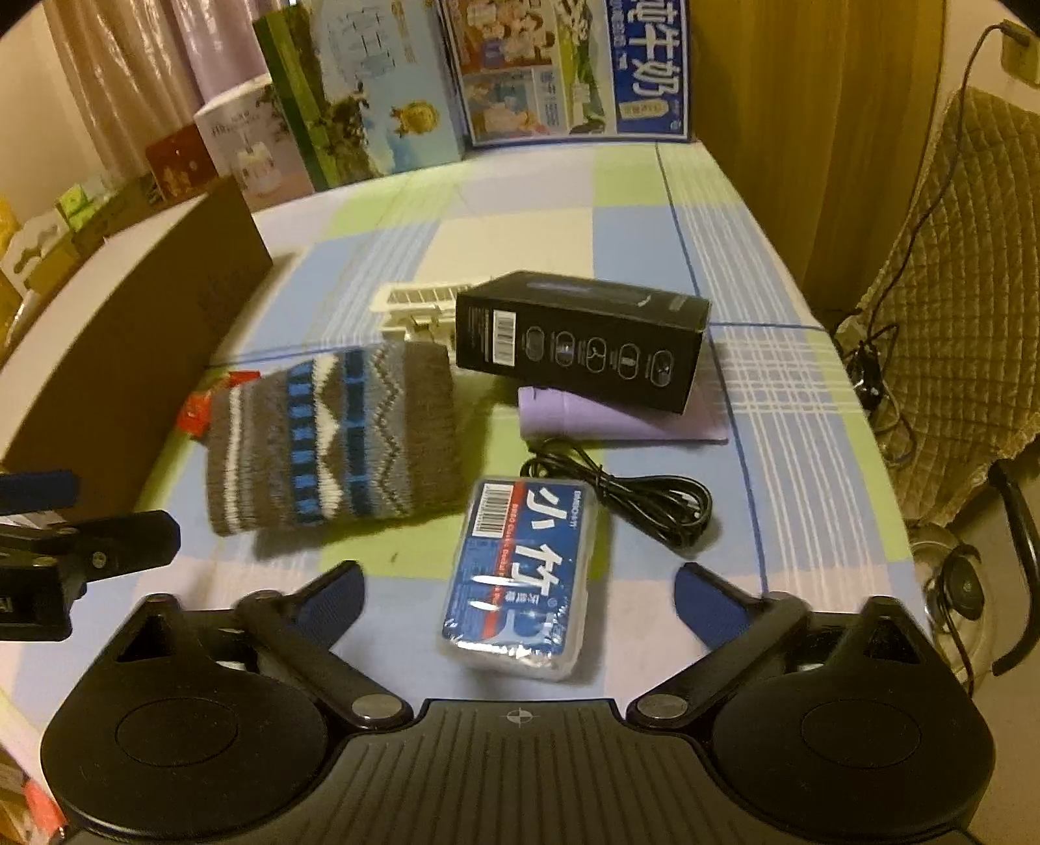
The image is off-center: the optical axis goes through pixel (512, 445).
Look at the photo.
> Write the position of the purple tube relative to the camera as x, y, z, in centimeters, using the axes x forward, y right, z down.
[24.6, 5.1, -1.4]
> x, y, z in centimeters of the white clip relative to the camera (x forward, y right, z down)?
[31.0, -6.8, -9.4]
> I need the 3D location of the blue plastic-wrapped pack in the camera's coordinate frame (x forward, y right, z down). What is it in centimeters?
[20.5, 0.4, 3.0]
